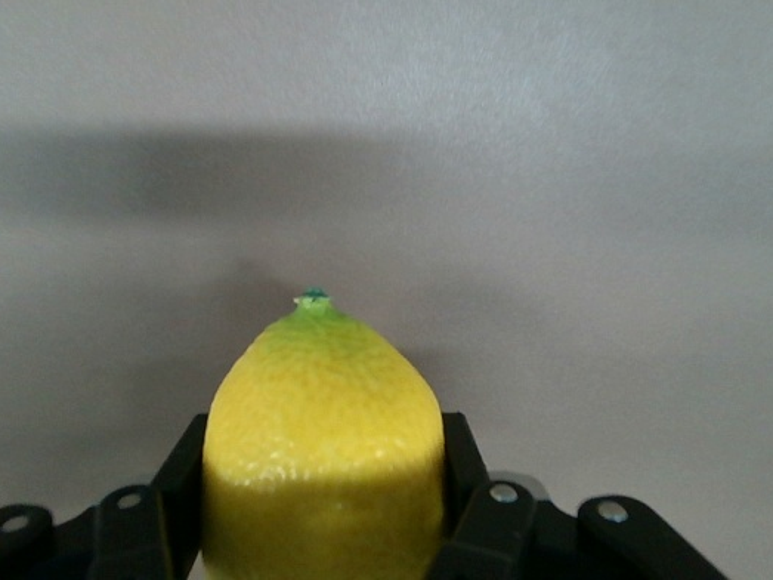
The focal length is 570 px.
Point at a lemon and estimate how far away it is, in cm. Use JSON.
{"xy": [324, 438], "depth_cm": 11.8}
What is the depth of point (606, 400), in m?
0.206
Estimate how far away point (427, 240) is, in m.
0.192
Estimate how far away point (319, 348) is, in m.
0.137
